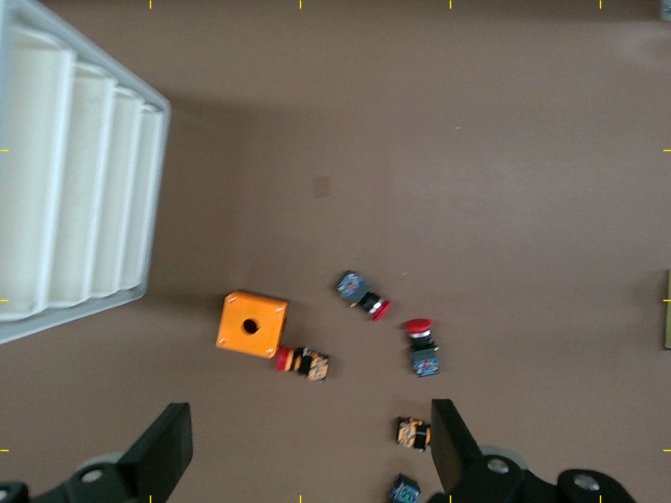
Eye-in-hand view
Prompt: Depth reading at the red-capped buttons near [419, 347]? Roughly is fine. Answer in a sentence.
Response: It's 586 mm away.

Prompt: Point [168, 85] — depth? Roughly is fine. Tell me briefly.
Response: Estimated at 582 mm.

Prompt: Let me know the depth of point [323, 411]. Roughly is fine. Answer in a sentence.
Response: It's roughly 612 mm from the lens.

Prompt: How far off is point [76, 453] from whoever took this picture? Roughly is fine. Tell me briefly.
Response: Around 617 mm.

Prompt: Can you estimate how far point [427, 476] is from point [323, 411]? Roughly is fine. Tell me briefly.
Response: Around 190 mm, point to point.

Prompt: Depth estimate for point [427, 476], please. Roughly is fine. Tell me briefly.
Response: 619 mm or so.

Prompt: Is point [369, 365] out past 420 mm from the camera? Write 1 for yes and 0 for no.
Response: 1

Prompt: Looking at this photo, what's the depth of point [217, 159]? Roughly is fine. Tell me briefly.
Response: About 588 mm from the camera.

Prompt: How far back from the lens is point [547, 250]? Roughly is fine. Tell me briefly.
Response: 597 mm or so.

